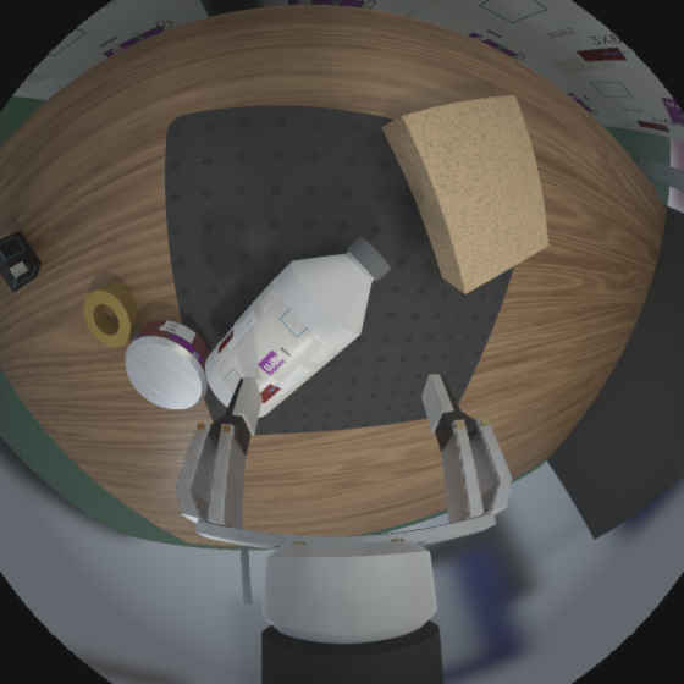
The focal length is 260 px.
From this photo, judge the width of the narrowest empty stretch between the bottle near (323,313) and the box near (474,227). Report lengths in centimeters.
5.1 cm
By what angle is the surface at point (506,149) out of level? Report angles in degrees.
0°
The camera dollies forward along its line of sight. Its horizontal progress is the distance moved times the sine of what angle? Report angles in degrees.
35°
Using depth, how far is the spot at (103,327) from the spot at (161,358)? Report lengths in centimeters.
8.0 cm
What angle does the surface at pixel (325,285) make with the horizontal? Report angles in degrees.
48°
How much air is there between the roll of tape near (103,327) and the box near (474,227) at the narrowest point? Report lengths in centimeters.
24.6 cm
